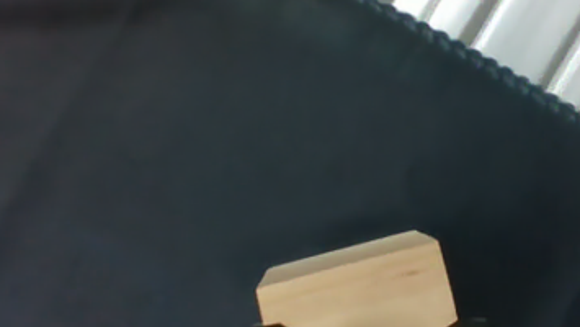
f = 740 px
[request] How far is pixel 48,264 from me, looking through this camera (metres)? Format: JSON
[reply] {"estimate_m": 0.312}
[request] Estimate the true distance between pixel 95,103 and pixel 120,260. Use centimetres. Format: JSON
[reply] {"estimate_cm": 6.4}
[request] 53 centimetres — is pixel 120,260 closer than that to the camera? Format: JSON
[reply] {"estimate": true}
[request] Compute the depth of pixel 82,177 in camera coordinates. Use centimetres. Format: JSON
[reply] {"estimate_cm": 31.1}
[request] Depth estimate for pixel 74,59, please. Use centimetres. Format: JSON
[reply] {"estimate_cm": 30.9}
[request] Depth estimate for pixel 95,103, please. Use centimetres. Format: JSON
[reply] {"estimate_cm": 31.0}
